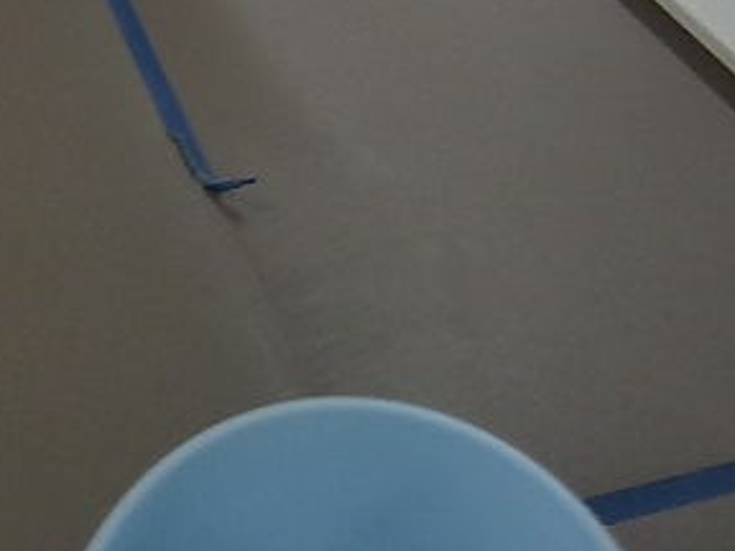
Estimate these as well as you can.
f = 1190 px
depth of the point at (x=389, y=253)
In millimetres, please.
The depth is 421 mm.
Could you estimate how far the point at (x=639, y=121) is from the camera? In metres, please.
I'd estimate 0.495 m.
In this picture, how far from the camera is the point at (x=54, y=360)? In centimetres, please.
The camera is 36.7 cm from the point at (x=54, y=360).
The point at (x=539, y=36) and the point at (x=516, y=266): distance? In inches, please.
The distance is about 6.1 in.
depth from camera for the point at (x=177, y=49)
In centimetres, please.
It's 49.8 cm away.
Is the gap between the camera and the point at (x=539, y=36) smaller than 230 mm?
nope
